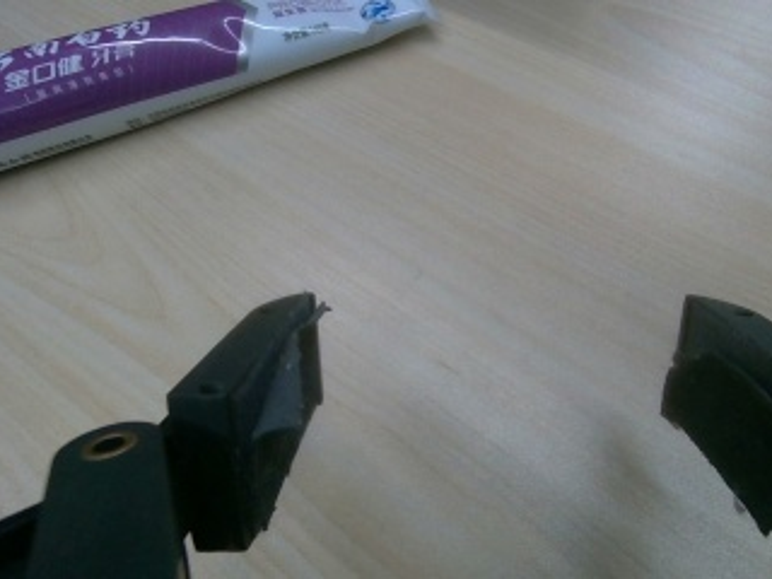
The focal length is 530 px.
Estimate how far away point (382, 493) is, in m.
0.117
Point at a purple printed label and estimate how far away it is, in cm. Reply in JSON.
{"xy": [27, 90], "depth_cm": 15.4}
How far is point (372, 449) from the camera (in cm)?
12.2
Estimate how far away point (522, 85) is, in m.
0.185
